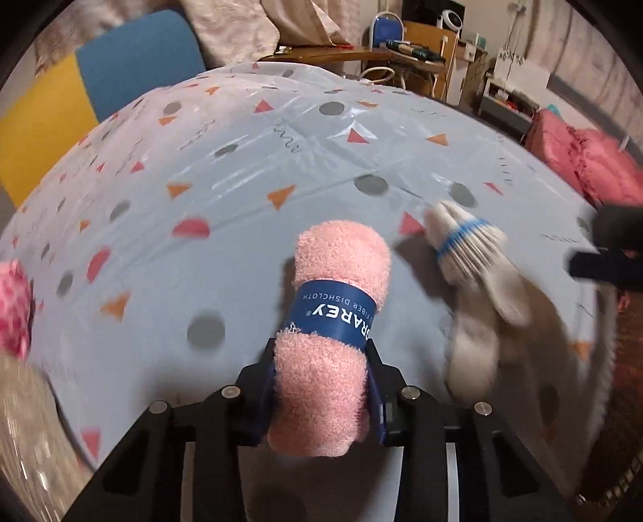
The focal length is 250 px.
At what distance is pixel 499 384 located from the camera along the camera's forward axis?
11.6 cm

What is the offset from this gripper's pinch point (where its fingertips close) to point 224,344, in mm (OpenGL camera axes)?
(-57, -4, -8)

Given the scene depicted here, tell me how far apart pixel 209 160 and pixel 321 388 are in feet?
0.840

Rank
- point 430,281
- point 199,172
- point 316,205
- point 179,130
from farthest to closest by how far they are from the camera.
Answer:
point 179,130 > point 199,172 > point 316,205 > point 430,281

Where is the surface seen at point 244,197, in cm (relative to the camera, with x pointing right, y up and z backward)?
(-6.5, 7.3, -20.0)

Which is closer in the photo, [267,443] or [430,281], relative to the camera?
[267,443]

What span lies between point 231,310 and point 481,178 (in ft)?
0.944

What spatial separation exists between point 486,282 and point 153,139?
16.07 inches

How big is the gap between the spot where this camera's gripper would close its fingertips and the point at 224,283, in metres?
0.078

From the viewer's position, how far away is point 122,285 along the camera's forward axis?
0.158 m

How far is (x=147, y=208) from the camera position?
0.653 feet

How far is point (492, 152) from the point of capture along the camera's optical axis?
0.256m

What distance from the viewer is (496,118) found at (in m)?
1.422

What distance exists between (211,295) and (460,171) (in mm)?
275

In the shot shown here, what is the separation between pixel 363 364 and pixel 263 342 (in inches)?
2.59

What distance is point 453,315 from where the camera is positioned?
144 millimetres

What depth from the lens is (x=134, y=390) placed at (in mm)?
118

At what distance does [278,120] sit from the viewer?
0.843 ft

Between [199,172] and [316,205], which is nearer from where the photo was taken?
[316,205]

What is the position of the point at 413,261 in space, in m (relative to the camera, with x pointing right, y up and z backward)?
(0.067, 0.014, -0.165)

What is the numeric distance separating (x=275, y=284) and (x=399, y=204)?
4.82 inches

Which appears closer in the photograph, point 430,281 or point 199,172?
point 430,281

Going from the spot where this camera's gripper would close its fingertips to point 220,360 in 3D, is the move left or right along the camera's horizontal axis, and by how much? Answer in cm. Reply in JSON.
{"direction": "left", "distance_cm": 5.8}

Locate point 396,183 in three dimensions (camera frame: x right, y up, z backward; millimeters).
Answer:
(71, 90, -207)

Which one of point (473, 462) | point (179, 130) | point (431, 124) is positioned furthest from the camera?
point (431, 124)

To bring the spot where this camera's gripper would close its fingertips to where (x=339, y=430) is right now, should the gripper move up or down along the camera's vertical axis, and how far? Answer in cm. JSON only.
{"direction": "down", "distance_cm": 2.4}

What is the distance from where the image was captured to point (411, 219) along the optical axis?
0.609 feet
